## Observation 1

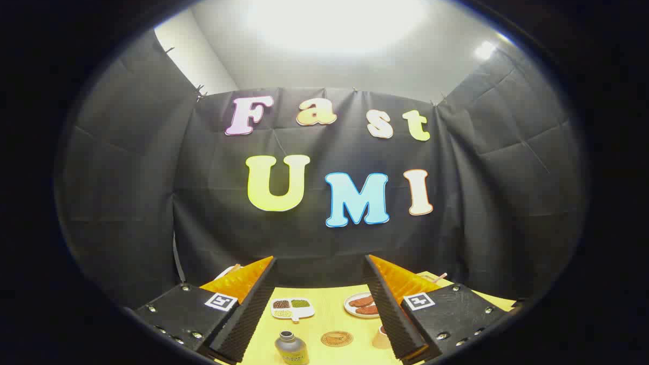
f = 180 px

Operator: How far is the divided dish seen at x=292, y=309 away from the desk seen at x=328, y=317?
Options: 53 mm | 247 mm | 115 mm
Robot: 115 mm
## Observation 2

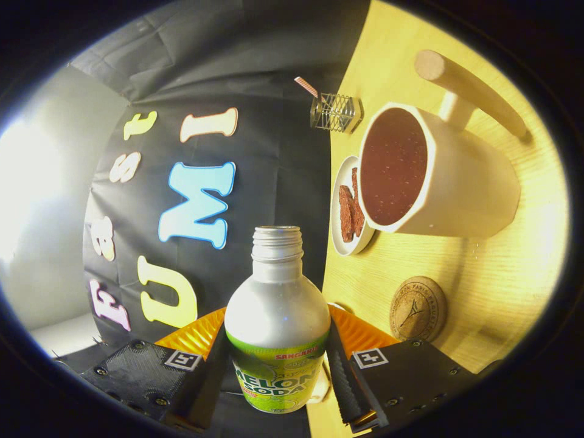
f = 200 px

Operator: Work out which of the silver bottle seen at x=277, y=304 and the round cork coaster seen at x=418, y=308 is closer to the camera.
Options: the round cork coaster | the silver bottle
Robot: the silver bottle
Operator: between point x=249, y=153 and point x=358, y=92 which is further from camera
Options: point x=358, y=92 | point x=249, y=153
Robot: point x=249, y=153
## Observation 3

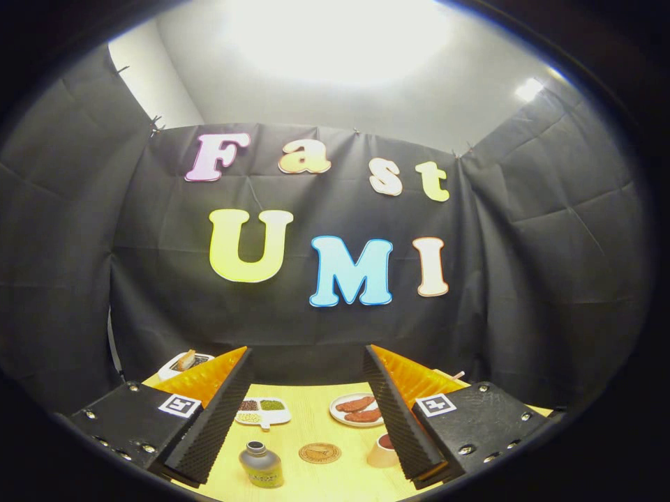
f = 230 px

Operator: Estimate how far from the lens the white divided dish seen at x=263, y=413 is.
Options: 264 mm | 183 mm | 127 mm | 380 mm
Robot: 380 mm
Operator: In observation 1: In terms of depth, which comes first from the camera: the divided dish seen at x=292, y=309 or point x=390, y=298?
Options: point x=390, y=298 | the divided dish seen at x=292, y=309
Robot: point x=390, y=298
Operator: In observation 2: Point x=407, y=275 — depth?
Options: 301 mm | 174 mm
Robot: 174 mm
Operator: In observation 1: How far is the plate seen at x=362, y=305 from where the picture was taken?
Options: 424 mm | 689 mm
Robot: 424 mm
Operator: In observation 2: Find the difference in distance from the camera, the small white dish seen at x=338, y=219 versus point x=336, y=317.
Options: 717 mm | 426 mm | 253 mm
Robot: 253 mm
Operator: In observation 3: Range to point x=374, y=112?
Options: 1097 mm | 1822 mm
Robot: 1822 mm
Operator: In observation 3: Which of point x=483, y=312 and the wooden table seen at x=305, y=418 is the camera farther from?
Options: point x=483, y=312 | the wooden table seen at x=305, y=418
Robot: point x=483, y=312
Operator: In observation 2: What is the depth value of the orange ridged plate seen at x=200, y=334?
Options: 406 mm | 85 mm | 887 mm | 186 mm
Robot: 85 mm
